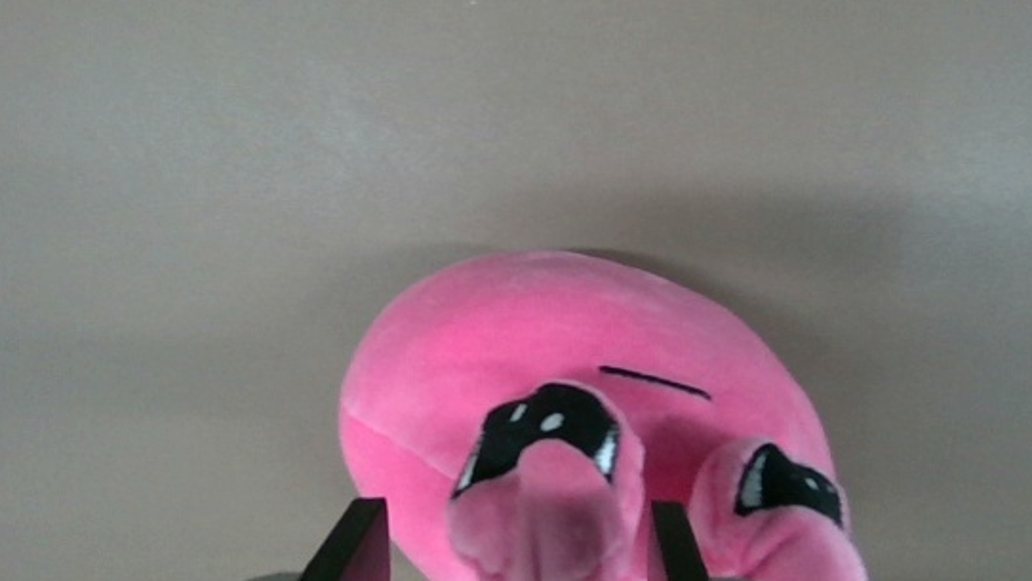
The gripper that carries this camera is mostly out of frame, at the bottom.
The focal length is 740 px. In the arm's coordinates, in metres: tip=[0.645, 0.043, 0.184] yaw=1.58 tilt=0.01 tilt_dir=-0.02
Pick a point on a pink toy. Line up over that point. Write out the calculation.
Pink toy: pixel (507, 456)
Going straight down, the gripper lands at: (515, 563)
Error right in the image ≈ -0.002 m
Error up in the image ≈ 0.021 m
Image right, in the arm's axes = (cos(yaw), sin(yaw)) = (cos(1.58), sin(1.58)) = (-0.009, 1.000)
Image up, in the arm's axes = (-sin(yaw), cos(yaw)) = (-1.000, -0.009)
Move = error right × image right + error up × image up = -0.002 × (-0.009, 1.000) + 0.021 × (-1.000, -0.009) = (-0.021, -0.002) m
New position = tip + move = (0.645, 0.043) + (-0.021, -0.002) = (0.624, 0.041) m
Length of the move = √((-0.021)² + (-0.002)²) = 0.021 m
Lined up before moving (within 0.02 m)? 0.021 ≥ 0.02, so no
